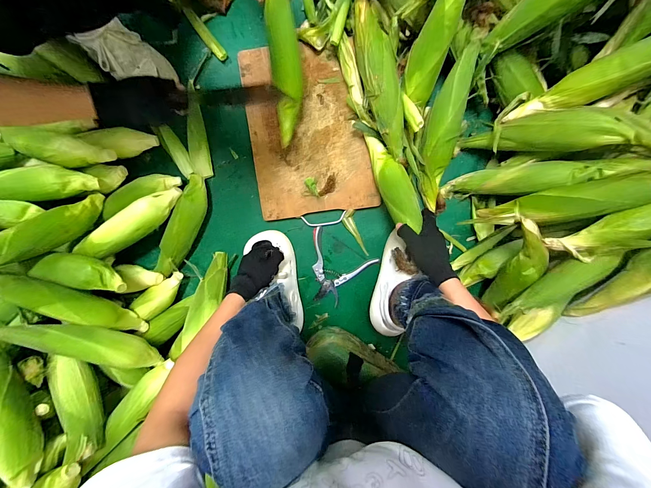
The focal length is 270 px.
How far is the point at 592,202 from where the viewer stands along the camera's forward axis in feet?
1.548

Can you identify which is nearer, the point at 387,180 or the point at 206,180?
the point at 387,180

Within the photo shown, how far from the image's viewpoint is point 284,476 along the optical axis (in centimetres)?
21.4

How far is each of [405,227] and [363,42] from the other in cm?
36.9

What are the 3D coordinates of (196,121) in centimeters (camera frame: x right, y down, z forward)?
(-29.5, -27.8, 62.3)

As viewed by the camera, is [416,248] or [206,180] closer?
[416,248]

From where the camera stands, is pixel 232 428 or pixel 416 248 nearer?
pixel 232 428

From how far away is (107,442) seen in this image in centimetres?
51.8

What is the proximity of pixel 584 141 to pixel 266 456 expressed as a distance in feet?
2.160

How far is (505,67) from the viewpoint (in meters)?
0.541

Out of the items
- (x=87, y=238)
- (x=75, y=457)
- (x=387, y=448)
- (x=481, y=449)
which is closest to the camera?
(x=481, y=449)

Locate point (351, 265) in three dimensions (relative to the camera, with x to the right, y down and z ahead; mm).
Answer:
(64, 52, 674)

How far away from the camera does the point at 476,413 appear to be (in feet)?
0.664

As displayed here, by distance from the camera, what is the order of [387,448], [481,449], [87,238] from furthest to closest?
[87,238]
[387,448]
[481,449]

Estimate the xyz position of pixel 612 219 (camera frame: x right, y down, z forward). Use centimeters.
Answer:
(48.3, -4.2, 46.1)

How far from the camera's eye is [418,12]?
1.823ft

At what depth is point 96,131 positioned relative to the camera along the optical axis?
57.3cm

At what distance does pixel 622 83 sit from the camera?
0.449 m

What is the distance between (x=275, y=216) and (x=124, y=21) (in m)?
0.496

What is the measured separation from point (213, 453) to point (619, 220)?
0.654 meters

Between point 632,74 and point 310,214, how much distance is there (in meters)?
0.597

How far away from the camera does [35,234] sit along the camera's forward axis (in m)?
0.498

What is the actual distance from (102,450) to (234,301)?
0.390 metres
